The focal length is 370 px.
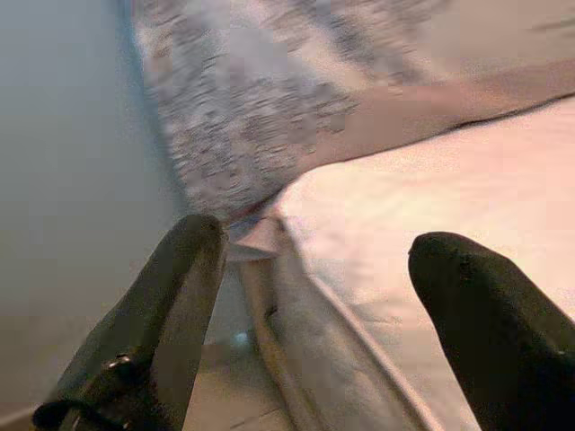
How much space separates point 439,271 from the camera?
3.56 inches

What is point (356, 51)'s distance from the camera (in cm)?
50.6

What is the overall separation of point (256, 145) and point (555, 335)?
1.492 ft

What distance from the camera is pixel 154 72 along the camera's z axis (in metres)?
0.492

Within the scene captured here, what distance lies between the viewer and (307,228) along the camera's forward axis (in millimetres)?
433

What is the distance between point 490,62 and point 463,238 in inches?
23.70

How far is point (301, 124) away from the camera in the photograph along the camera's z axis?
0.494 m

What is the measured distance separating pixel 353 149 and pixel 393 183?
89 mm

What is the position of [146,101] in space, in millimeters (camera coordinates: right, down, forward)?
(-230, -185, 603)

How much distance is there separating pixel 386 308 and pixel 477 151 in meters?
0.300

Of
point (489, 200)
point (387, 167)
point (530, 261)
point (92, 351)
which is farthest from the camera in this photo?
point (387, 167)

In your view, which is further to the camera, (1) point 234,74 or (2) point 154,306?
(1) point 234,74

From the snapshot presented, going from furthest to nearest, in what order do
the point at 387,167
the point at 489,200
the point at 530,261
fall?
the point at 387,167 → the point at 489,200 → the point at 530,261

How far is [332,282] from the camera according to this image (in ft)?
1.249

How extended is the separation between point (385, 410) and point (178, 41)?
1.581 feet

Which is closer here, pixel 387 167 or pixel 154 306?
pixel 154 306

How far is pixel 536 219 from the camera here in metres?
0.358

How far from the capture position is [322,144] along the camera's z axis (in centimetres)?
50.4

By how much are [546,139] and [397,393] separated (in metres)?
0.432

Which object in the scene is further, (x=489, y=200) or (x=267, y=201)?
(x=267, y=201)

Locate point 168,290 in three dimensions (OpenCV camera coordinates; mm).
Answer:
(-22, 14, 67)

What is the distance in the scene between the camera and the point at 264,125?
48.9cm

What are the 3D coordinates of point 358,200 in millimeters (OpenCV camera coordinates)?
(87, -14, 438)
